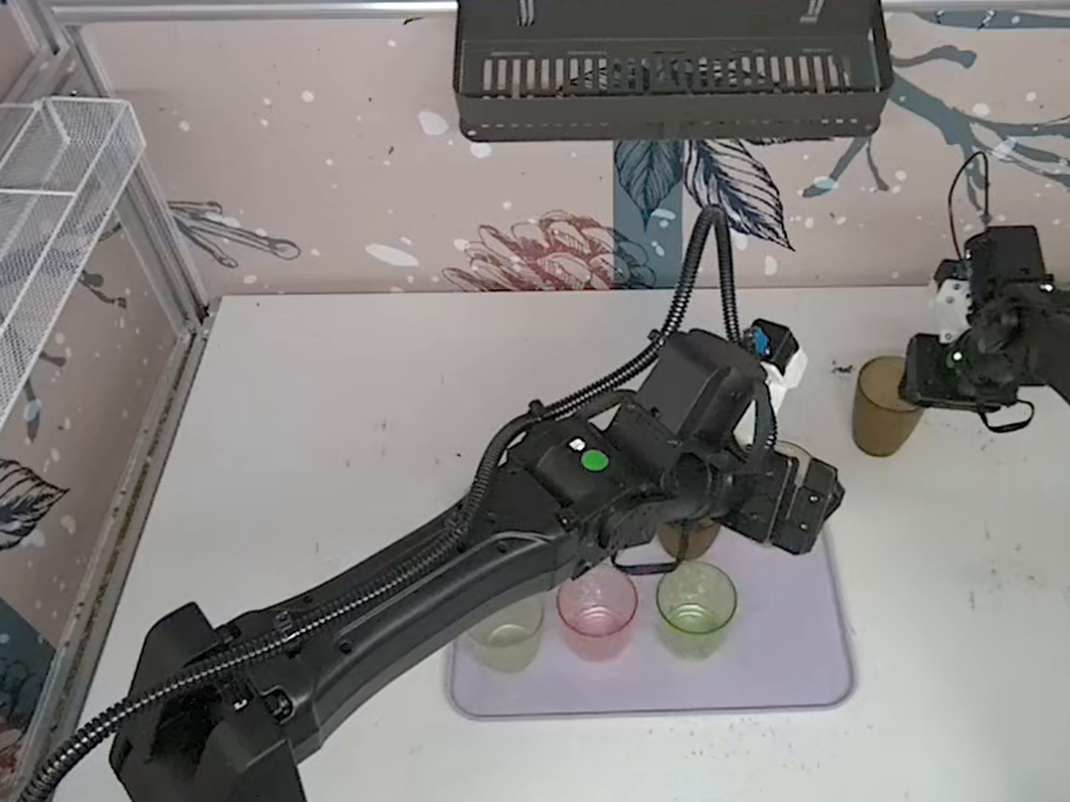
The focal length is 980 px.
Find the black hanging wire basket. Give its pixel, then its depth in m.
(813, 66), 0.952 m
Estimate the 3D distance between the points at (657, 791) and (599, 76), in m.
0.728
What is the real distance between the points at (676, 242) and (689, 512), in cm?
63.6
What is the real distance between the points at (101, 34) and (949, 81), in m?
0.878
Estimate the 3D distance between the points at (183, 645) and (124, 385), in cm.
82.6
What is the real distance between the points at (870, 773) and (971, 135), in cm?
69.2
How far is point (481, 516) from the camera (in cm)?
51.7
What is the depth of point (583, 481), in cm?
55.0
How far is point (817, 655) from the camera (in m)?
0.920
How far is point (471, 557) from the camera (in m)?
0.503
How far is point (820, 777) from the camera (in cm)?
85.9
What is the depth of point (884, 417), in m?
1.029
